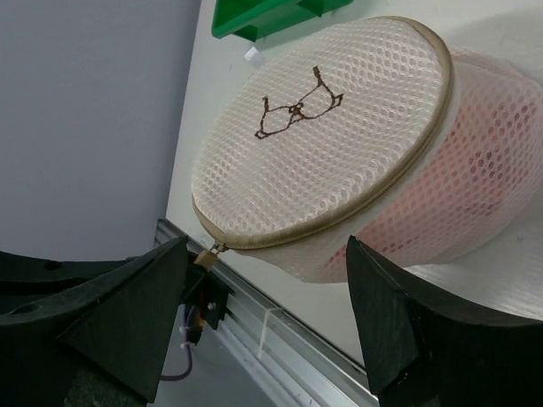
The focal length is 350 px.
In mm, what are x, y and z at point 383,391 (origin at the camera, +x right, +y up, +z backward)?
(31, -53, -96)

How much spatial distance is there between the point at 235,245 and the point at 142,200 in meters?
0.684

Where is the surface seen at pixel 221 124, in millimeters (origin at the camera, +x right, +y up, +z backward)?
(-35, 54, -241)

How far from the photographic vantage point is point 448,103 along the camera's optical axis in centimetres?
14.2

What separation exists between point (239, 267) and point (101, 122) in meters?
0.474

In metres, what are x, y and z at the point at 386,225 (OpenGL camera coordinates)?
(0.054, -0.010, -0.163)

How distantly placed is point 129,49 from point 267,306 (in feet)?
2.061

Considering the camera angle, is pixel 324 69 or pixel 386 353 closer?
pixel 386 353

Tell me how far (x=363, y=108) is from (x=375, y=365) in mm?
116

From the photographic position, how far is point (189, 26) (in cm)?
79.6

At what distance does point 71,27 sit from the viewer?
67.9cm

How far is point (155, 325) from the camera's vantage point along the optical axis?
114 mm

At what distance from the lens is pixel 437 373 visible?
6.4 cm

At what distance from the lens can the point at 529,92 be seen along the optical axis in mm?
167

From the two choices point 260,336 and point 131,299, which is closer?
point 131,299

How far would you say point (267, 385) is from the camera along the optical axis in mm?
406

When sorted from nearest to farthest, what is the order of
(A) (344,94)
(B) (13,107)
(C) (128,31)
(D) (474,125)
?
(D) (474,125)
(A) (344,94)
(B) (13,107)
(C) (128,31)

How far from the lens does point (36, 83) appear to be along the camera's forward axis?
0.665 meters

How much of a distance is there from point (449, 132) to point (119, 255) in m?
0.786

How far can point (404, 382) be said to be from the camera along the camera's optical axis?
8.0 centimetres

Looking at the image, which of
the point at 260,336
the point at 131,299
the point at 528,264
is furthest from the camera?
the point at 260,336

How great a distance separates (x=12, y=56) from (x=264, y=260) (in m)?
0.724

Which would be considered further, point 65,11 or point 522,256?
point 65,11
